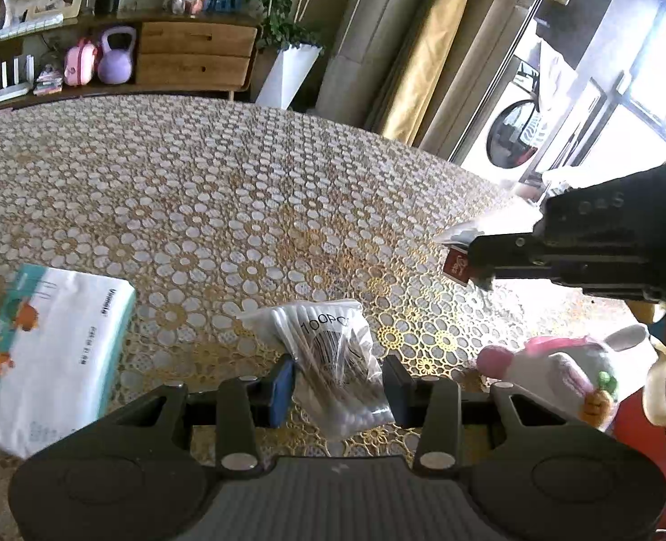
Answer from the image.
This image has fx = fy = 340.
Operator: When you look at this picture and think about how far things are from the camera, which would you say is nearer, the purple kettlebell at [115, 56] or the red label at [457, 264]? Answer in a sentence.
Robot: Looking at the purple kettlebell at [115, 56] and the red label at [457, 264], the camera sits closer to the red label.
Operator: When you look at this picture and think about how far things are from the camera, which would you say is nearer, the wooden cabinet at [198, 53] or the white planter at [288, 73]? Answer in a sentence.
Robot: Looking at the wooden cabinet at [198, 53] and the white planter at [288, 73], the camera sits closer to the wooden cabinet.
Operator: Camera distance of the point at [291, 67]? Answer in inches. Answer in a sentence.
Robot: The point at [291, 67] is at a depth of 52.2 inches.
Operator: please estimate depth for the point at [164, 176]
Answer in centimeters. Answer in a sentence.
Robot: From the viewpoint of this photo, the point at [164, 176] is 27.1 centimeters away.
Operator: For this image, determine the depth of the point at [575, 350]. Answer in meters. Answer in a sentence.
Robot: The point at [575, 350] has a depth from the camera of 0.164 meters.
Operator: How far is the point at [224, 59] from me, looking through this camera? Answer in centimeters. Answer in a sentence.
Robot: Along the camera's viewing axis, the point at [224, 59] is 117.5 centimeters out.
